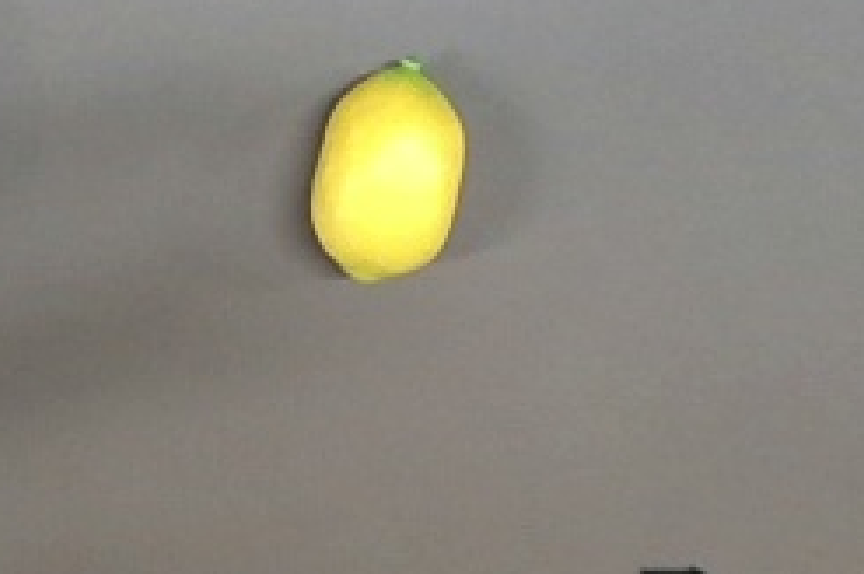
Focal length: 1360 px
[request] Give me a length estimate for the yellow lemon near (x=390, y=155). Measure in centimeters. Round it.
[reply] 9 cm
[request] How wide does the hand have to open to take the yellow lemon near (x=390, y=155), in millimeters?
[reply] 55 mm
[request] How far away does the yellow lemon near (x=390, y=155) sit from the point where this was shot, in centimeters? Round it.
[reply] 52 cm
